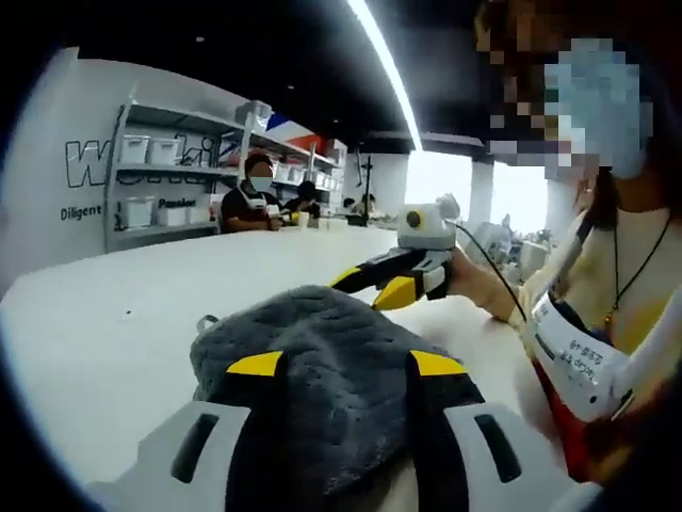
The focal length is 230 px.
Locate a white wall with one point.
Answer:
(53, 203)

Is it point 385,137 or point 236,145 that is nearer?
point 236,145

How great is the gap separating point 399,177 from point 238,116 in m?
4.426

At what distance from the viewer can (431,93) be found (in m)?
2.840

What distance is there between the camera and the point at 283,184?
11.419 ft

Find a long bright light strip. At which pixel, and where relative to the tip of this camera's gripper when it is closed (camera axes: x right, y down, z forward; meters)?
(387,68), offset (0.472, -2.129, 1.726)

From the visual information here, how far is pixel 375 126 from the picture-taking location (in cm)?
443.1

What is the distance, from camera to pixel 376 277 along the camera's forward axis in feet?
0.989

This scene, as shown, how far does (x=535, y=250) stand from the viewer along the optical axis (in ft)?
10.387

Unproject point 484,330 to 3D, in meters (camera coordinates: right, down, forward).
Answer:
(0.243, 0.130, 0.325)

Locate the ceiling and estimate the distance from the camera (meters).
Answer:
(298, 76), 2.428 meters

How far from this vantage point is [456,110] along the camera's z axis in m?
3.196

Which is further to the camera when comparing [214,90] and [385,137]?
[385,137]

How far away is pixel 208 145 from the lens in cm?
232.6

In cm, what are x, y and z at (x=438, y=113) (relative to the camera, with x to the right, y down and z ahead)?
(182.7, -277.8, 352.2)

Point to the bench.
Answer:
(106, 319)

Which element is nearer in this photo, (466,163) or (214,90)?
(214,90)

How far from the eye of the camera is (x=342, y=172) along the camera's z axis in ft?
17.105

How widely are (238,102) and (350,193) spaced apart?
12.374ft

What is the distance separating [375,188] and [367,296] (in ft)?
19.639

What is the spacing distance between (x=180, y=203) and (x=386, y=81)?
328.5cm
